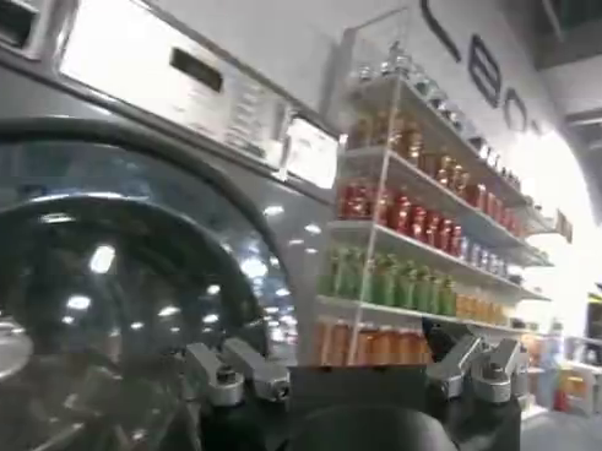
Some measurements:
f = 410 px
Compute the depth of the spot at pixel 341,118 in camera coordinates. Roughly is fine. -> I'd estimate 187 centimeters.
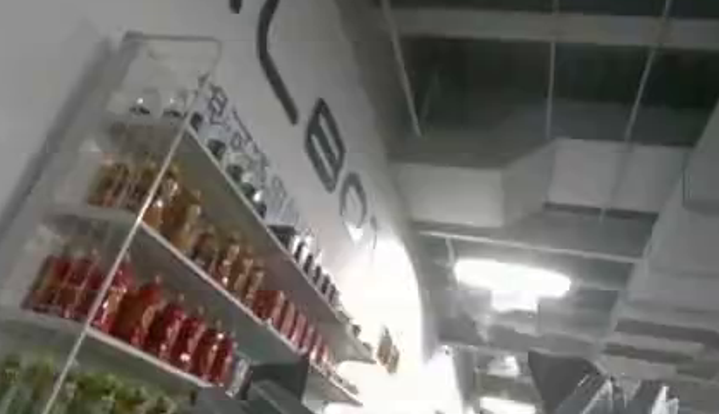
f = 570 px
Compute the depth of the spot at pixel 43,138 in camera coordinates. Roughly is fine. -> I'd estimate 173 centimeters.
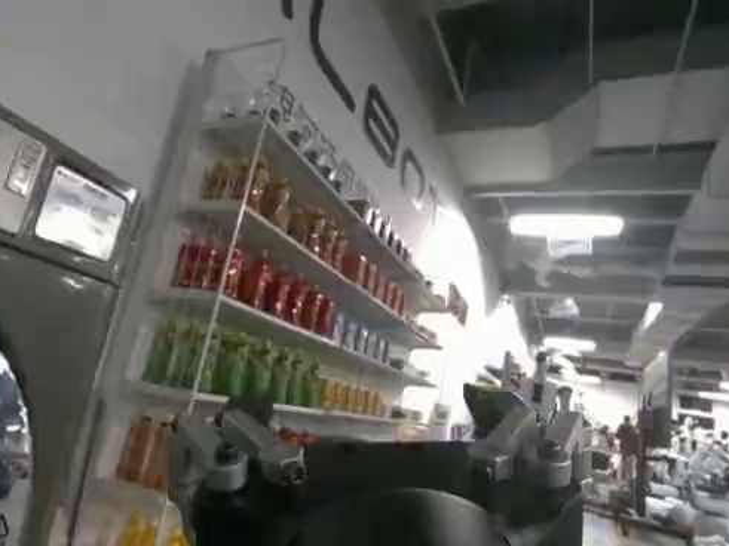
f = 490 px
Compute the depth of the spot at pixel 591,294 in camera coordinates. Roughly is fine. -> I'd estimate 723 centimeters.
